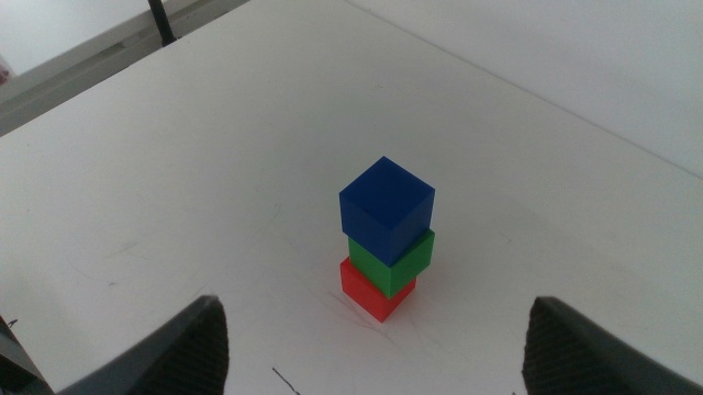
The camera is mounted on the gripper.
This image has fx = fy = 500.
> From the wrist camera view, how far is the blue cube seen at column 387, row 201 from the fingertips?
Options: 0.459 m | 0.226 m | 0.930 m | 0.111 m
0.226 m
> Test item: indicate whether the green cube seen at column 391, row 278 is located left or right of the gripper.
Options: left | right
right
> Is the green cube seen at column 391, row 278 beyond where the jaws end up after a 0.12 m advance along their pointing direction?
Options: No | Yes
Yes
